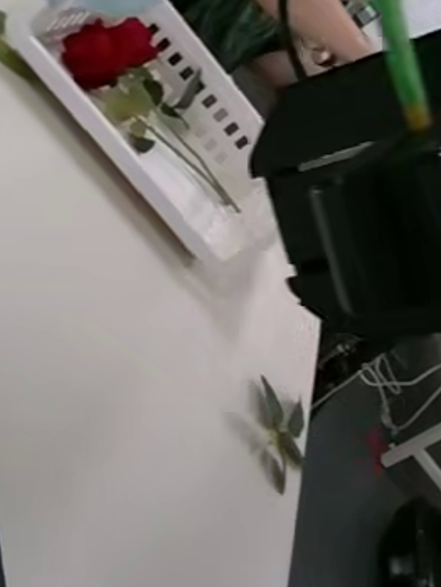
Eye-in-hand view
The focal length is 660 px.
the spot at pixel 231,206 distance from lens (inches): 35.9
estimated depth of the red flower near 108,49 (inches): 28.6
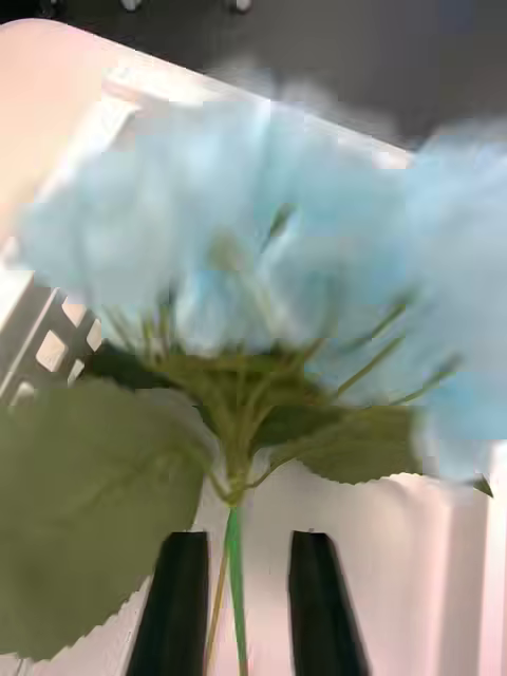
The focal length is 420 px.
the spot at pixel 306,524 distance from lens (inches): 9.5
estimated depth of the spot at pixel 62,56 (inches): 13.4
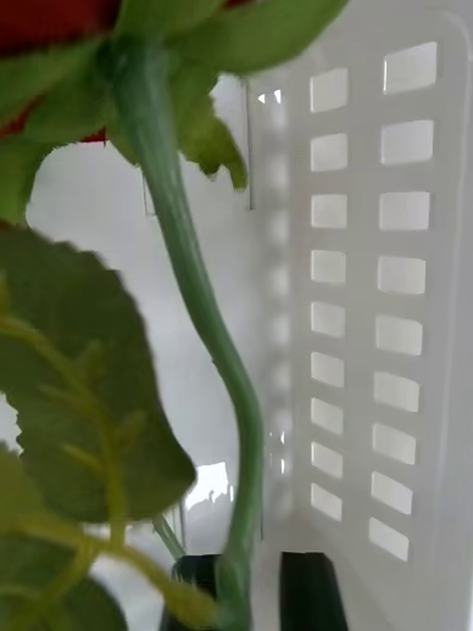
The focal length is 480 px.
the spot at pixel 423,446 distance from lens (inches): 7.7
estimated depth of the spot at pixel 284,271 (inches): 9.3
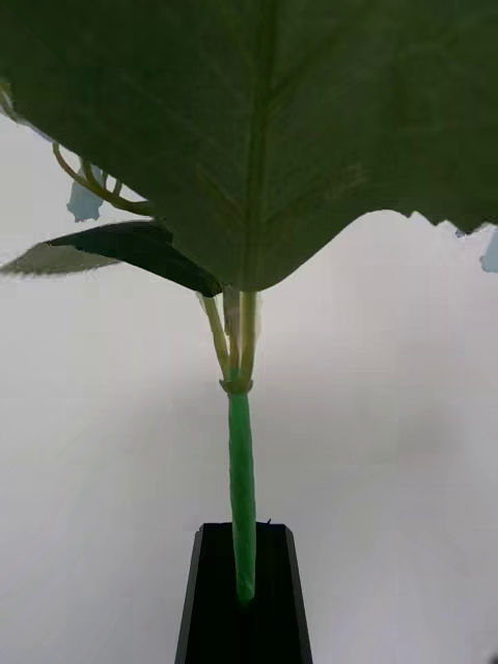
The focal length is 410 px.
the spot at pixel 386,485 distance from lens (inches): 17.4
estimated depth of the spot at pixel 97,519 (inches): 12.5
